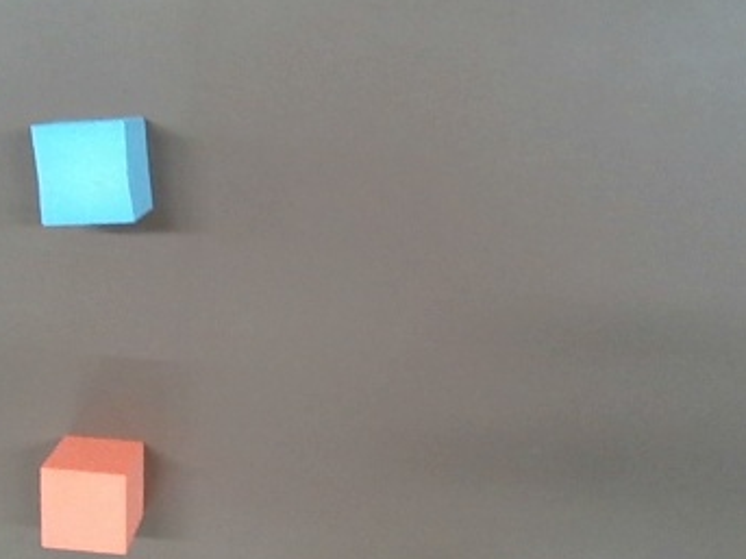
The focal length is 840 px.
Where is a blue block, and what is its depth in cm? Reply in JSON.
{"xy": [90, 162], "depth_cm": 51.8}
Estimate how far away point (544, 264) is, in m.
0.583
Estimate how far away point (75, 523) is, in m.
0.587
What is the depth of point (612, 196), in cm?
56.8
